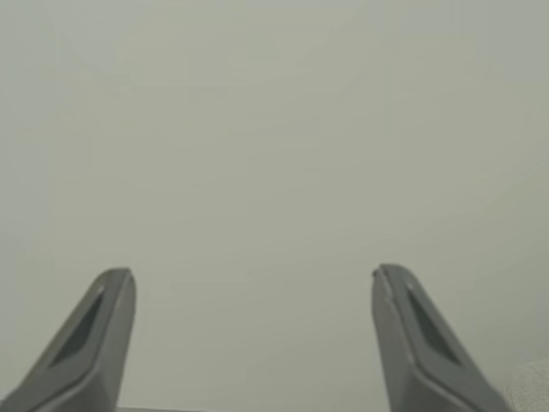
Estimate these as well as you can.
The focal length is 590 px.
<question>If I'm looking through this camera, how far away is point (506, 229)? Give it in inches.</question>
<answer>29.0 in</answer>
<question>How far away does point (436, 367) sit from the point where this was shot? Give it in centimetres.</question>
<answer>8.5 cm</answer>
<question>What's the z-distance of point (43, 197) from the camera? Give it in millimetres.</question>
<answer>747 mm</answer>
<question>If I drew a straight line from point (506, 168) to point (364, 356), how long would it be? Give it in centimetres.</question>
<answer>30.5 cm</answer>
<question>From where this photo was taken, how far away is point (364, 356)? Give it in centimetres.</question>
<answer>80.7 cm</answer>
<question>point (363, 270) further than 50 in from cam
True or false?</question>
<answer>false</answer>
